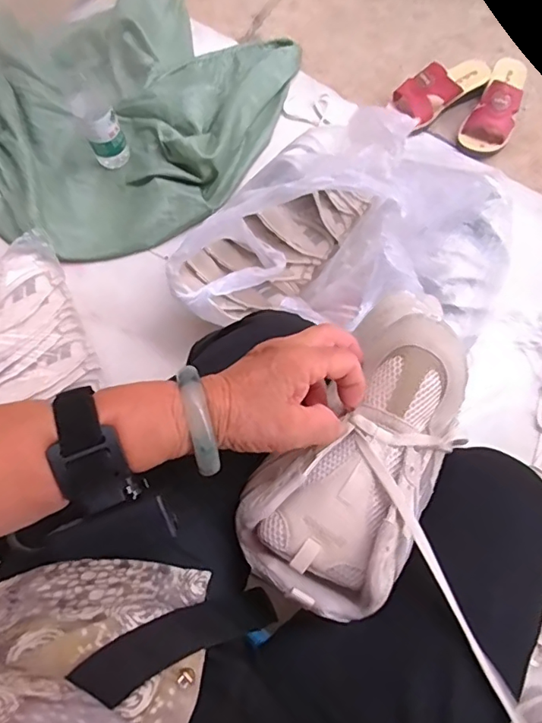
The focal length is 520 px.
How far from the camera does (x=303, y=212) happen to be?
79.3 centimetres

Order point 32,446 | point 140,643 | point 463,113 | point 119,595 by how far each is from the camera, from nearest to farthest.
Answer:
1. point 32,446
2. point 140,643
3. point 119,595
4. point 463,113

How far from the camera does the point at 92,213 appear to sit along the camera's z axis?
92.5 cm

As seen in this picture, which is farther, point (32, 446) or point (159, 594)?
point (159, 594)

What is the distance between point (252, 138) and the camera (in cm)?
97.1

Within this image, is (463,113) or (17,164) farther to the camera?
(463,113)

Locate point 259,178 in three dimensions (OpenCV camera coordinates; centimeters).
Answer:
(-1.7, -26.1, 73.4)

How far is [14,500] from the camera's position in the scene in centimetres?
25.6

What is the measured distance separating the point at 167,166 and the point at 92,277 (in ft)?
0.774

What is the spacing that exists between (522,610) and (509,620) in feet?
0.045

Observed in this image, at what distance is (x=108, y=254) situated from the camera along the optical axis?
0.905 m

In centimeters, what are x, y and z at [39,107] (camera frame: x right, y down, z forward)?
(-43.0, -47.2, 95.7)

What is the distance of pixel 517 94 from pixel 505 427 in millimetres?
623

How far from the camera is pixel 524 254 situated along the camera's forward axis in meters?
0.881

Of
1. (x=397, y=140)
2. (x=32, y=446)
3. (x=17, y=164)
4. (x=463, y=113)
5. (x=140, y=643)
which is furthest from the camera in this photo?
(x=463, y=113)

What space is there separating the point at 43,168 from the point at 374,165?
683 mm

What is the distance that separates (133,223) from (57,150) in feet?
0.763

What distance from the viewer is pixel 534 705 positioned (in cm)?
57.3

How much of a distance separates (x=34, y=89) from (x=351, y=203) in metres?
0.623

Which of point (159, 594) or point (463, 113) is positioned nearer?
point (159, 594)

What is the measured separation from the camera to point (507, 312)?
2.782ft

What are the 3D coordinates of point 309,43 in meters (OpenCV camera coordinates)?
(0.078, -0.643, 1.047)

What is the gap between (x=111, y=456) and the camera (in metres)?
0.271
